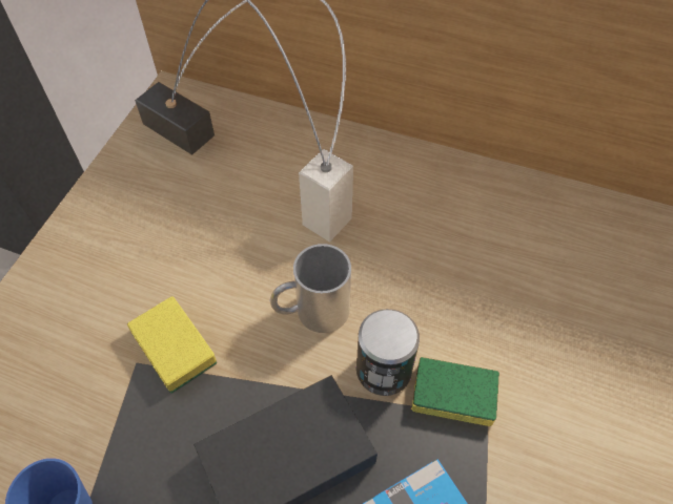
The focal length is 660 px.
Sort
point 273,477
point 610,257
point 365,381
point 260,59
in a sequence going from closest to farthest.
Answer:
1. point 273,477
2. point 365,381
3. point 610,257
4. point 260,59

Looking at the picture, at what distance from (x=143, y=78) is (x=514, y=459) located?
201.2 centimetres

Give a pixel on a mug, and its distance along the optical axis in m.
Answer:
(319, 276), 0.928 m

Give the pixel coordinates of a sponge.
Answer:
(456, 392)

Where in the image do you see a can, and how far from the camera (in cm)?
(386, 351), 78.3 cm

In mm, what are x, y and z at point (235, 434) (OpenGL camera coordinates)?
(-124, -222, -793)

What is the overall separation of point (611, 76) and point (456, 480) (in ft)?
1.850

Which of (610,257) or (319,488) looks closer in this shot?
(319,488)

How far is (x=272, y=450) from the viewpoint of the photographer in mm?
783

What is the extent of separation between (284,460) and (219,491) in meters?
0.083

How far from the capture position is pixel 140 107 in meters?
1.097

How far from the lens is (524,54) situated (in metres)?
0.915

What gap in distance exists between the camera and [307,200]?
0.952 metres

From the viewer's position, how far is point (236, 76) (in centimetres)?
115.5

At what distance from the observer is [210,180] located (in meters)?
1.070

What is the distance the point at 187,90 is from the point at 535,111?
1.986 feet

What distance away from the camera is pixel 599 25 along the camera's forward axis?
33.24 inches

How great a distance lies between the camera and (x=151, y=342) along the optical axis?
875 millimetres

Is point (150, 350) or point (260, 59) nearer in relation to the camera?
point (150, 350)

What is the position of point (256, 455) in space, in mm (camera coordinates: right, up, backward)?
(-96, -243, -780)
